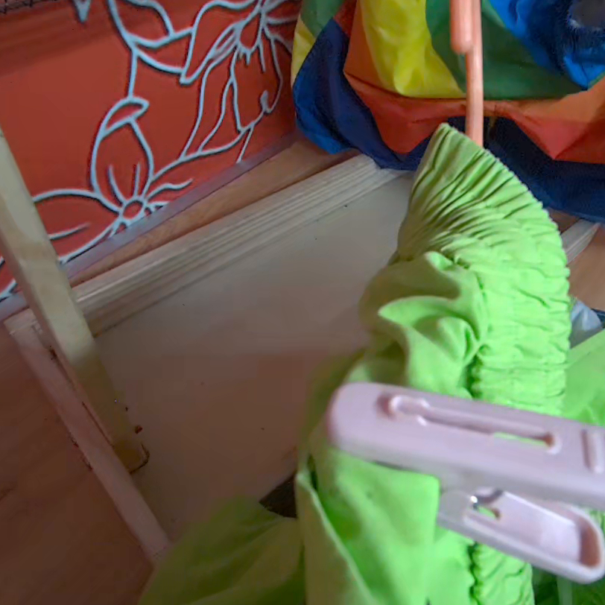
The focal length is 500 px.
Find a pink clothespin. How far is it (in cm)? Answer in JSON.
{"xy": [550, 475], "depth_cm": 9.4}
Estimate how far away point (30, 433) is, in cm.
39.1
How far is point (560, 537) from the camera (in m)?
0.11
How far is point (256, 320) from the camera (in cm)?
47.6
